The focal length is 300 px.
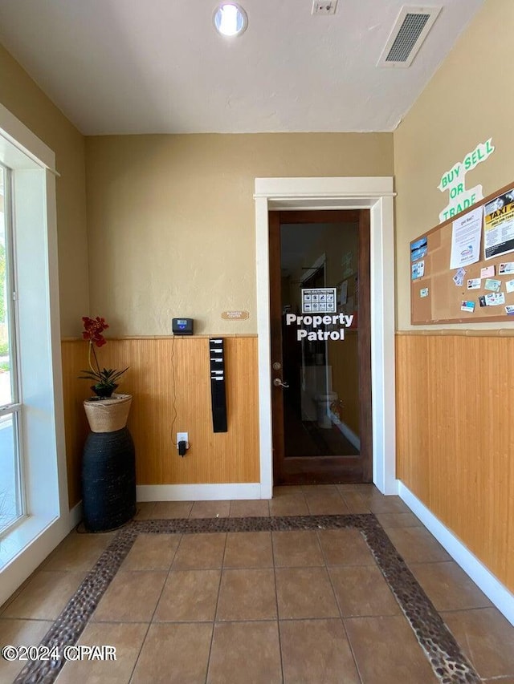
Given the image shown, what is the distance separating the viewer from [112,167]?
2.30 m

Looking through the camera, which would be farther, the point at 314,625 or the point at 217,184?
the point at 217,184

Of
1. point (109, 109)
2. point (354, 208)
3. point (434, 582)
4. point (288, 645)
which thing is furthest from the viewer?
point (354, 208)

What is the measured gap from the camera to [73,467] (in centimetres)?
210

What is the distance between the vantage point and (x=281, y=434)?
8.21 ft

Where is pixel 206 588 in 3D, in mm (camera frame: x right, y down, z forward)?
(-255, 1239, 1523)

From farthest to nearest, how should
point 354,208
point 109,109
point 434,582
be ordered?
point 354,208 > point 109,109 > point 434,582

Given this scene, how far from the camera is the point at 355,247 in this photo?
2.47m

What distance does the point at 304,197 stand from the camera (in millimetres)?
2309

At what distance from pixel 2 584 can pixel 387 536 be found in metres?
2.07

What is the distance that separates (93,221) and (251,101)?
1409mm

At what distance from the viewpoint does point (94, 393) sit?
2.26 metres

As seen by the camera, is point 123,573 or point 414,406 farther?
point 414,406

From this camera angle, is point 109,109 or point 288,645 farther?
point 109,109

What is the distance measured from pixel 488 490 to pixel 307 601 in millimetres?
1019

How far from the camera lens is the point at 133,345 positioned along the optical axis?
7.59 ft

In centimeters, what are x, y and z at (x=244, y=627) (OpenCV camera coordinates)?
(-5, 124, 131)

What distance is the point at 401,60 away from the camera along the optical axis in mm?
1706

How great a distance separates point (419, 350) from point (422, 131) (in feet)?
4.66

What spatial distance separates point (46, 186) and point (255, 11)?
4.86 ft

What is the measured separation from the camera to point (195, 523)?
81.2 inches

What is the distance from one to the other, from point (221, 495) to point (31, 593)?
1185mm

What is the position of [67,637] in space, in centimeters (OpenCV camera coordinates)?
(-81, 126, 130)
